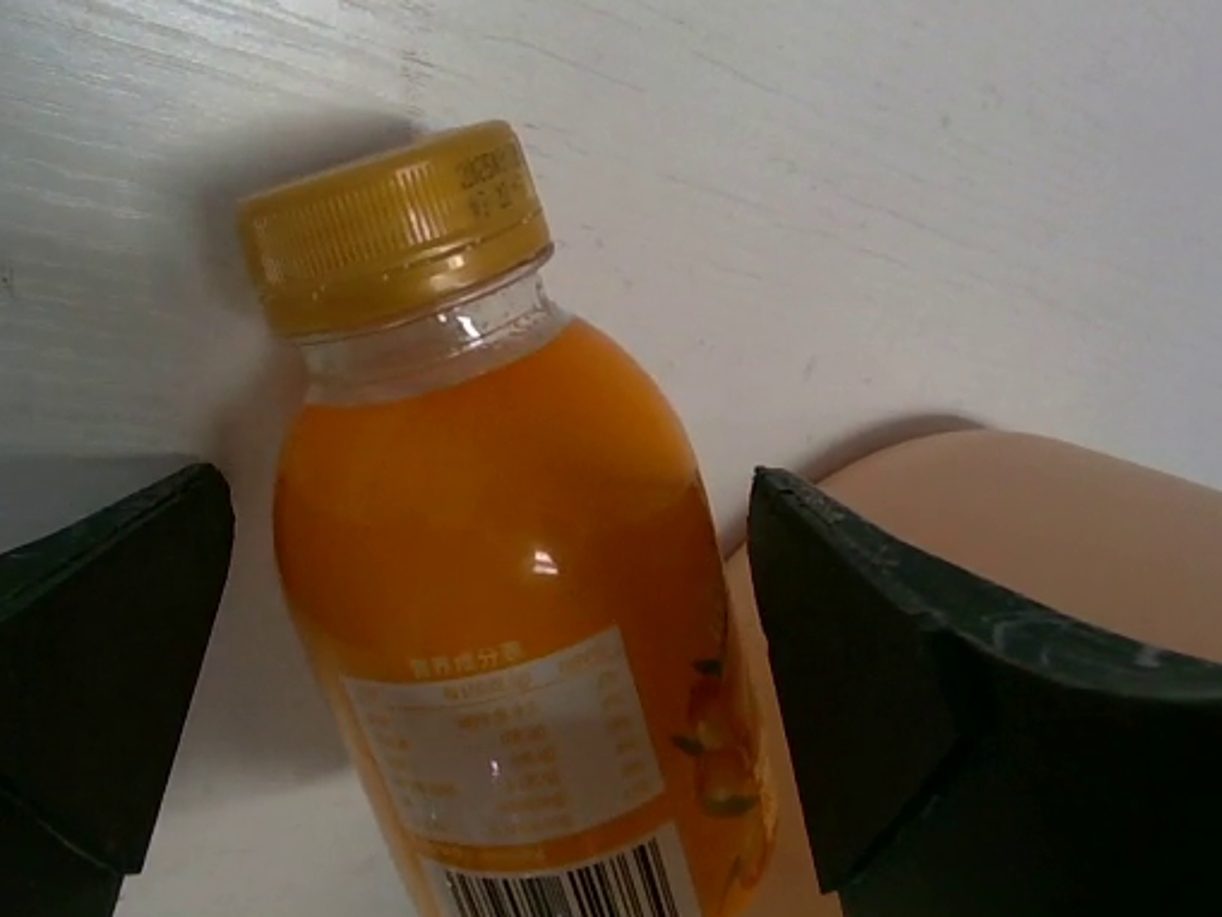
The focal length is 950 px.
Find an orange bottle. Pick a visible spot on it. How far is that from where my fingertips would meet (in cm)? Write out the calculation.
Where the fingertips would meet: at (483, 487), depth ≈ 14.9 cm
Orange bottle: at (500, 565), depth ≈ 11.4 cm
Forward = object depth - fingertip depth = 11.4 - 14.9 = -3.5 cm
Right of the fingertips ≈ 0.3 cm
Down from the fingertips ≈ 0.5 cm
Straight-line distance = √(forward² + right² + down²) = √((-3.5)² + 0.3² + 0.5²) = 3.5 cm
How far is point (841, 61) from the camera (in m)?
0.189
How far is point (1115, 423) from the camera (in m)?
0.319
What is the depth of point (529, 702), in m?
0.115
